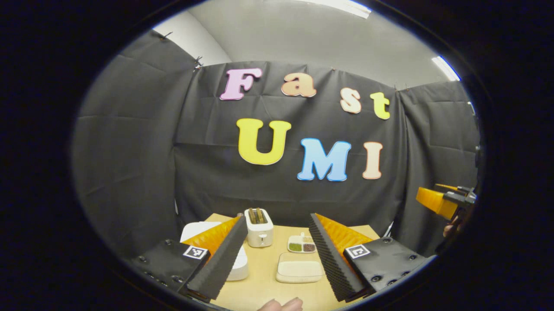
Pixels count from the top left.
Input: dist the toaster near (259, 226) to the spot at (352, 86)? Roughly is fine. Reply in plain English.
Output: Taking depth into account, the toaster near (259, 226) and the spot at (352, 86) are 136 centimetres apart.
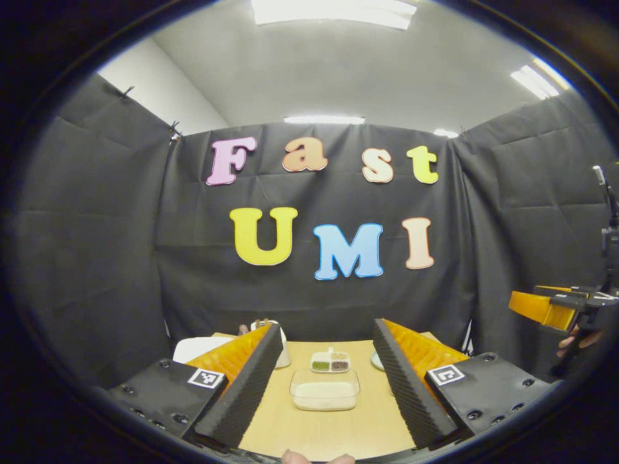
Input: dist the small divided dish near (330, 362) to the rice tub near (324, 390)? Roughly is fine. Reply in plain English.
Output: Taking depth into account, the small divided dish near (330, 362) and the rice tub near (324, 390) are 19 centimetres apart.
